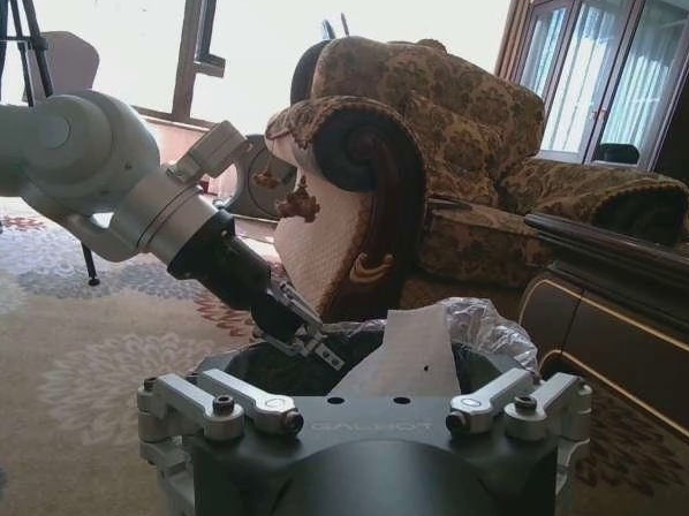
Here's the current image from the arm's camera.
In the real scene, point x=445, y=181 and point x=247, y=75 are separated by 2.2 metres, point to point.
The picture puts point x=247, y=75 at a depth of 3.2 metres.
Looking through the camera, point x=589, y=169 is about 1.5 metres away.
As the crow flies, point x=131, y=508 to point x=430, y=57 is 1.6 metres.
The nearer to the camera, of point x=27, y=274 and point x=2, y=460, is point x=2, y=460.
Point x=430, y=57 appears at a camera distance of 1.6 metres.
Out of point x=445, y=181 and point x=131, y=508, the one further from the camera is point x=445, y=181.
